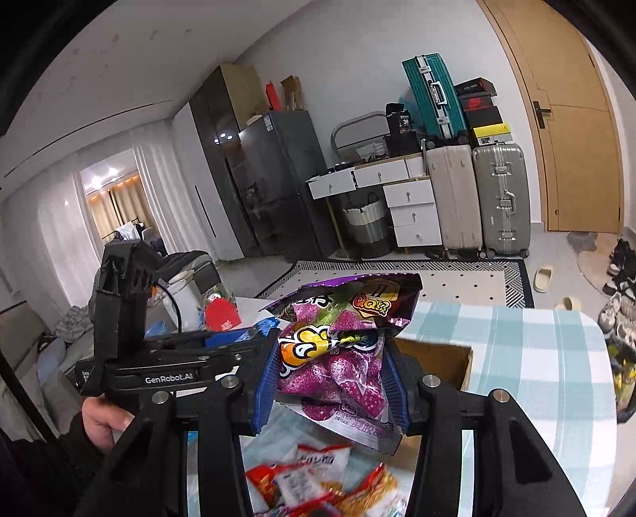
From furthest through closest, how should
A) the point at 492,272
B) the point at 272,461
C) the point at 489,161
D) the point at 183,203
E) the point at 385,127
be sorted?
the point at 183,203
the point at 385,127
the point at 492,272
the point at 489,161
the point at 272,461

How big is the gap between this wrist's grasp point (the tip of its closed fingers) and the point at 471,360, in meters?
0.242

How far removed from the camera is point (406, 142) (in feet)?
4.680

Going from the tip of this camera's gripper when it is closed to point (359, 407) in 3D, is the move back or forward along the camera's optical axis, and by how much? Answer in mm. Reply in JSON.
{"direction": "back", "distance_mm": 29}

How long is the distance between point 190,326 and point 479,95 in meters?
2.126

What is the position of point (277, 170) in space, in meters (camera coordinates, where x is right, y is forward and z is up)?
(-0.459, 2.017, 0.942)

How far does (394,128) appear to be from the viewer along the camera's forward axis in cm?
140.7

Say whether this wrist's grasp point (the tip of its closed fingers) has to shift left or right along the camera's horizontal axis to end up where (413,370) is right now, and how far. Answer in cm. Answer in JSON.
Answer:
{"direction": "right", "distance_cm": 3.1}

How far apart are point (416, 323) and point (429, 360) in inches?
8.11

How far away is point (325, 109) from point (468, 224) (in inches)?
65.82

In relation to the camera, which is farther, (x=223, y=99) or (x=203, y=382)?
(x=223, y=99)

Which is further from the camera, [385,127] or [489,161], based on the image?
[385,127]

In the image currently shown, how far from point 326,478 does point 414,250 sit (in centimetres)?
183.8

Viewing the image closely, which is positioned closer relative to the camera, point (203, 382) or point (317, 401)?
point (317, 401)

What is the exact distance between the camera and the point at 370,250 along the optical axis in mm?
1969

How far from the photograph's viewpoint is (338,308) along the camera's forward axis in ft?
0.370

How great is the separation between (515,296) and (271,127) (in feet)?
7.124

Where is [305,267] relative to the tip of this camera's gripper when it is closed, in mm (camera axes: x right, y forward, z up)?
(-214, 2142, 109)

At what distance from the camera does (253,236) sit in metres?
2.835

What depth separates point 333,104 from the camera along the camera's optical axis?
1891mm

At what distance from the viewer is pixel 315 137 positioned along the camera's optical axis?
213.5 centimetres

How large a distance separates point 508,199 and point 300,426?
1.584 metres

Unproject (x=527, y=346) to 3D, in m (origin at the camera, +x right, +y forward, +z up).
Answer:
(0.371, 0.328, -0.132)

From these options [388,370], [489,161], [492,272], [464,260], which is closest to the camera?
[388,370]

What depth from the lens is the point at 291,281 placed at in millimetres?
2106

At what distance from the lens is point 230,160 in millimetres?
2339

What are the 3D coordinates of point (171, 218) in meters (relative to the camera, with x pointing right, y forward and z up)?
(-2.194, 2.825, 0.792)
